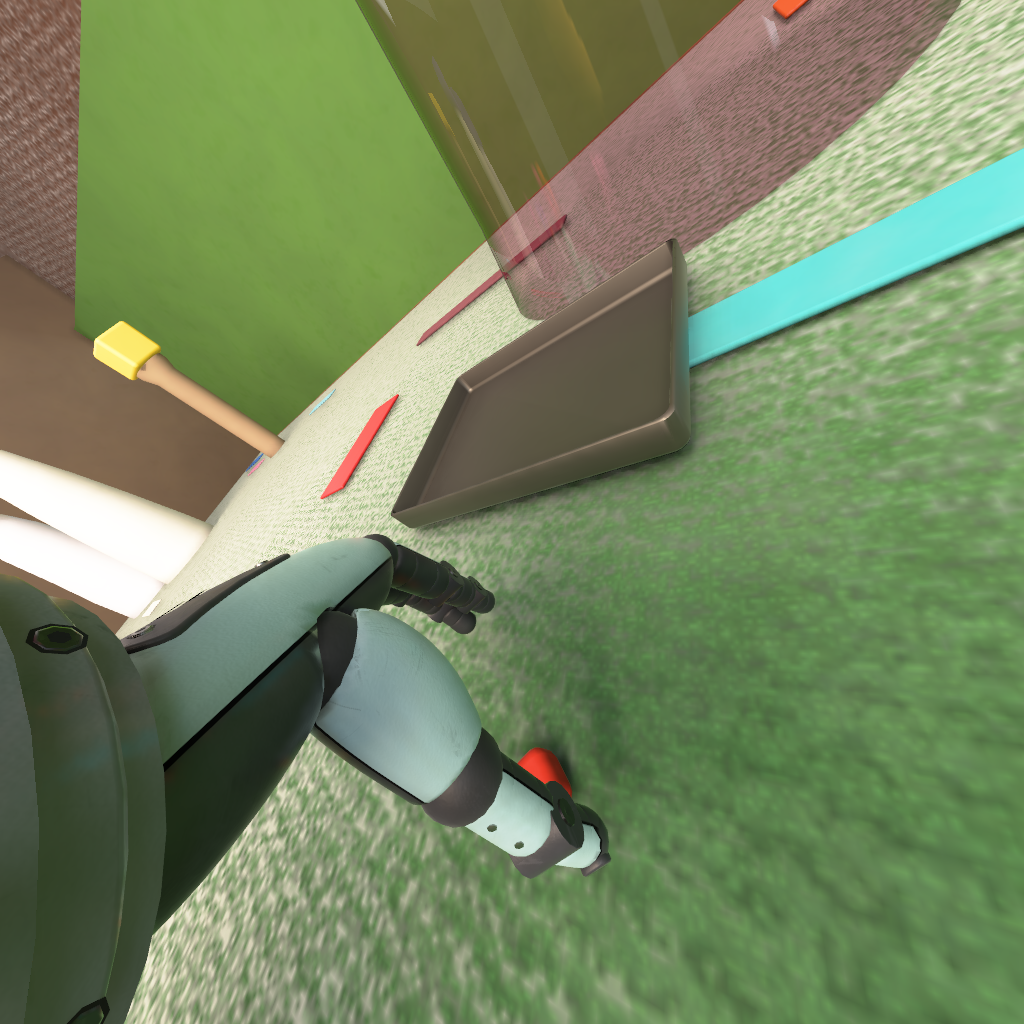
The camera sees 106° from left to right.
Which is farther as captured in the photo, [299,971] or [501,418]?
[501,418]

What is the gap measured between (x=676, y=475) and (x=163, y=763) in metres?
0.20

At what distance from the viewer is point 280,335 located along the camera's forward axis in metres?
2.14

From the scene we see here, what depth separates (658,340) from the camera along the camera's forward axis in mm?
248

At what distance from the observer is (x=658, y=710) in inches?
5.38

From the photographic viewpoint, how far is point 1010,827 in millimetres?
81

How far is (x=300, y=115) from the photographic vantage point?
130.8 centimetres

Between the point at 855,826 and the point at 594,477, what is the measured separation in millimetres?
171

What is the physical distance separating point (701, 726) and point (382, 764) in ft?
0.35

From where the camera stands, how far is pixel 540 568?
21.6 cm

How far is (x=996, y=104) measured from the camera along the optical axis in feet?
0.63

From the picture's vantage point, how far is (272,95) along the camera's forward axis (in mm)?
1281

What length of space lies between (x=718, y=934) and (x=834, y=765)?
53 millimetres

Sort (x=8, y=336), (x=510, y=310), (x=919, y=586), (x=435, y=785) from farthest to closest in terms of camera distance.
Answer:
1. (x=8, y=336)
2. (x=510, y=310)
3. (x=919, y=586)
4. (x=435, y=785)

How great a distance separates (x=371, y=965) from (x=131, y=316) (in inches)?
133.05

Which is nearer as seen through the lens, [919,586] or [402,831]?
[919,586]

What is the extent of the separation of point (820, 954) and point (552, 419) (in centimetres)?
26.0

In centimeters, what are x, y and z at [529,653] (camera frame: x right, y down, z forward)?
(0.9, 7.0, 18.8)

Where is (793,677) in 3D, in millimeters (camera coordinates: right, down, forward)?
(87, 51, 118)

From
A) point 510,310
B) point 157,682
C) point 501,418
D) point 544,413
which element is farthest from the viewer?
point 510,310

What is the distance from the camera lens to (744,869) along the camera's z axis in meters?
0.10

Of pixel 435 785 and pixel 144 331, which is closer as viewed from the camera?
pixel 435 785

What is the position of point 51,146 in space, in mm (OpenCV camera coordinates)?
(-2137, -1696, 1760)
